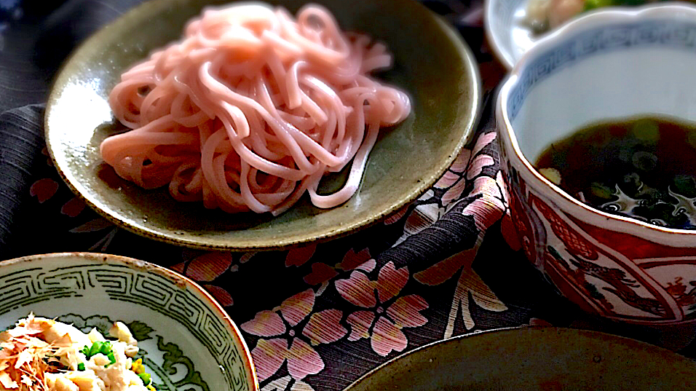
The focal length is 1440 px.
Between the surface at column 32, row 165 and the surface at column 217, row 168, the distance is 3 inches.
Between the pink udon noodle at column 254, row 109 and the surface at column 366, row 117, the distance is 2 inches.
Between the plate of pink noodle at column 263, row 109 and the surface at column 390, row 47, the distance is 3 inches.
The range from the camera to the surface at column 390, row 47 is 26 inches.
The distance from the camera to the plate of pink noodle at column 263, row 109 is 24 inches.
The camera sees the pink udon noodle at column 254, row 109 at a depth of 24 inches.
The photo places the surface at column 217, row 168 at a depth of 23 inches.
